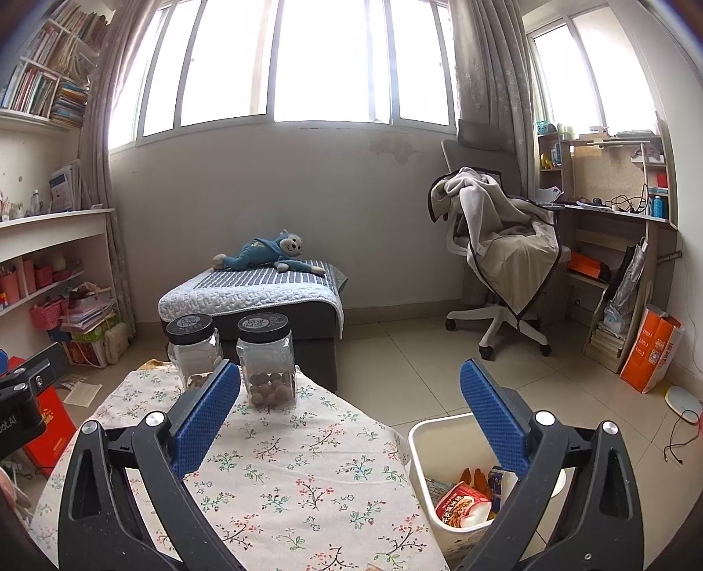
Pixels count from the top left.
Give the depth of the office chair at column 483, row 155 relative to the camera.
122.8 cm.
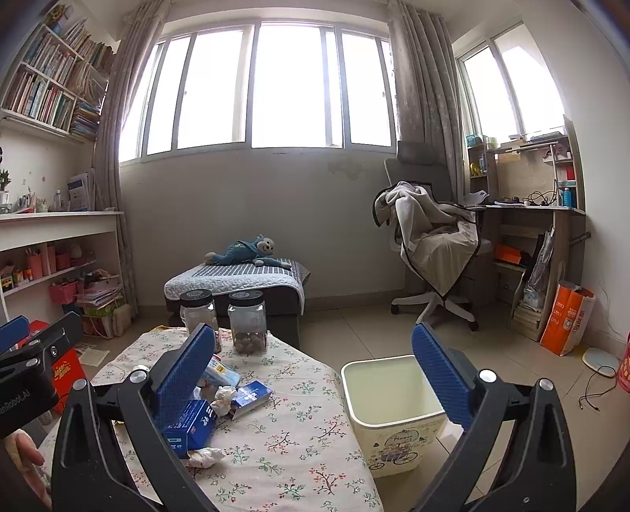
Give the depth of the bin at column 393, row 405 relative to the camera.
56.1 cm.
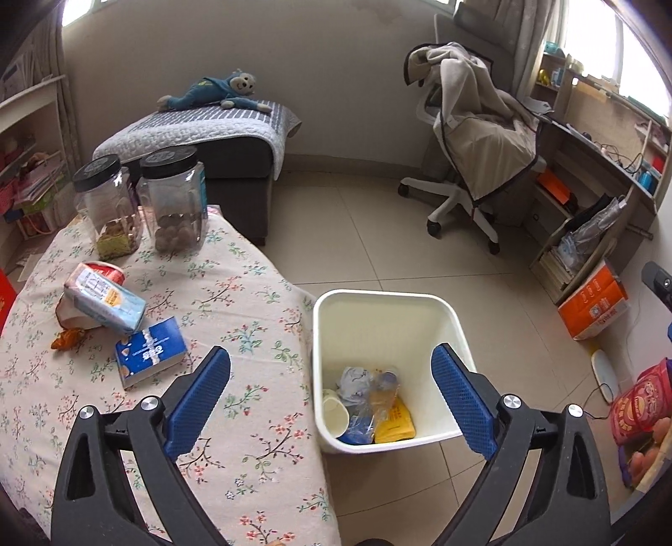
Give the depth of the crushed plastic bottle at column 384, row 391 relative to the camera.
48.4 cm.
